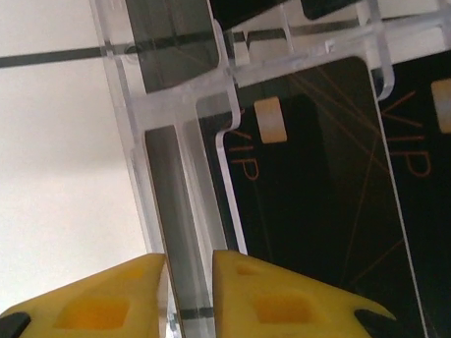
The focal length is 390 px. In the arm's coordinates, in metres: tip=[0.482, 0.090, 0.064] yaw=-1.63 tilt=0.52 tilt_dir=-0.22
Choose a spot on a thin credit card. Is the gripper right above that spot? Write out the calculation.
Thin credit card: pixel (440, 109)
Where the gripper would land: (176, 230)
Offset right in the picture ≈ 0.049 m
Offset up in the picture ≈ 0.037 m
Picture right, in the arm's axes = (cos(yaw), sin(yaw)) = (cos(-1.63), sin(-1.63)) = (-0.059, -0.998)
Picture up, in the arm's axes = (-sin(yaw), cos(yaw)) = (0.998, -0.059)
Move = offset right × picture right + offset up × picture up = 0.049 × (-0.059, -0.998) + 0.037 × (0.998, -0.059) = (0.034, -0.051) m
Target = tip + move = (0.482, 0.090) + (0.034, -0.051) = (0.516, 0.039) m
Length of the move = √(0.034² + (-0.051)²) = 0.061 m
Lined up (within 0.02 m)? 0.061 ≥ 0.02, so no
